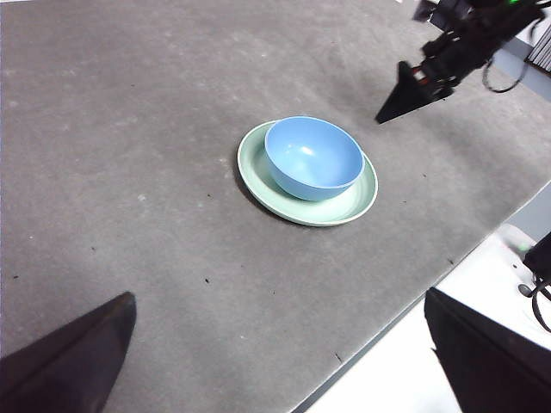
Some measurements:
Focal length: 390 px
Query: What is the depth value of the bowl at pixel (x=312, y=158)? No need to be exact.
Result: ~57 cm.
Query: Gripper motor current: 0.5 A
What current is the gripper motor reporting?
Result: The gripper motor is reporting 0.5 A.
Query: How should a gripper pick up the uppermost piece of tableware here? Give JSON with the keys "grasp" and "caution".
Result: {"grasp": "pinch the rim from above with one finger inside and one outside", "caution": "close gently and lift straight up so it does not tip or chip"}
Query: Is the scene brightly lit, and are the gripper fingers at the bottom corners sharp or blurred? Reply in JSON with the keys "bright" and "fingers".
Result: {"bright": true, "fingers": "blurred"}
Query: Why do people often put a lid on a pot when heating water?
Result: A lid keeps heat in, so the water boils sooner.
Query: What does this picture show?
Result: A blue bowl sits on a pale green plate on a grey tabletop, with dark gripper parts at the edges of the view.
